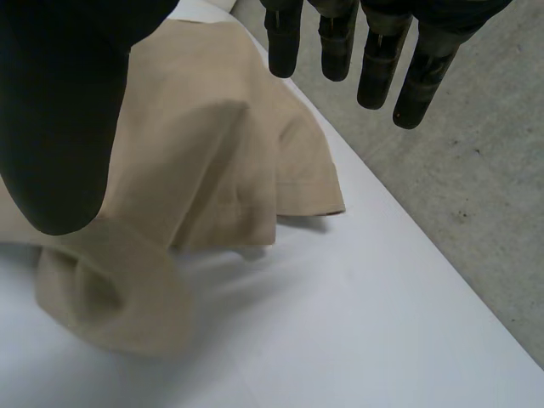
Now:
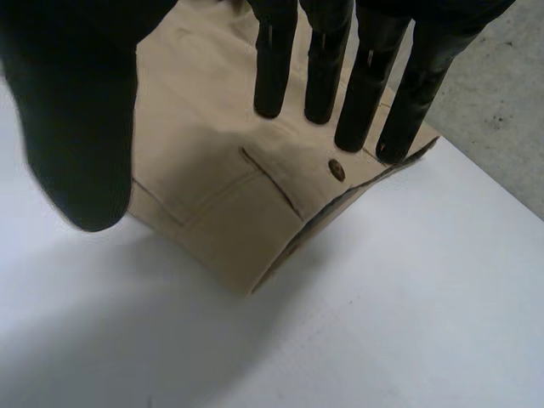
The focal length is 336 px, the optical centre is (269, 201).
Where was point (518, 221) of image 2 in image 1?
[469, 317]
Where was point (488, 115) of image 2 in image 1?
[454, 209]
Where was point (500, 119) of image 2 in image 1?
[464, 215]
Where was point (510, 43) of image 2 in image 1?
[478, 151]
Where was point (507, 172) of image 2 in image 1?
[466, 263]
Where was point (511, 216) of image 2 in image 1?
[463, 311]
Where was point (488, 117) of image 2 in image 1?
[454, 211]
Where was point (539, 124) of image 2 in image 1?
[497, 226]
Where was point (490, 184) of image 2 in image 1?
[450, 274]
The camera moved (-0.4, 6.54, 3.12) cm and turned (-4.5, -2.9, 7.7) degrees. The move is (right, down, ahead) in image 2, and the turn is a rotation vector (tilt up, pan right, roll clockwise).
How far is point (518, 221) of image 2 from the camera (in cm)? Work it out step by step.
Same point in image 1: (469, 317)
Lens distortion: small
Corrected for the turn = (469, 317) rotated by (4.5, 2.9, -7.7) degrees = (501, 263)
Shift in y = 263 - 221 = 42 px
Pixels from centre = 263 - 201 = 62 px
Depth = (focal length * move down - pixels from centre * move ahead) / shift = (336 * 6.54 - 62 * 3.12) / 42 = (2197.44 - 193.44) / 42 = 2004 / 42 = 47.7 cm
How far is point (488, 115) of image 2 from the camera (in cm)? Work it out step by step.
Same point in image 1: (454, 209)
Lens distortion: small
Corrected for the turn = (454, 209) rotated by (4.5, 2.9, -7.7) degrees = (475, 156)
Shift in y = 156 - 115 = 41 px
Pixels from centre = 156 - 201 = -45 px
Depth = (focal length * move down - pixels from centre * move ahead) / shift = (336 * 6.54 - (-45) * 3.12) / 41 = (2197.44 - (-140.4)) / 41 = 2337.84 / 41 = 57.0 cm
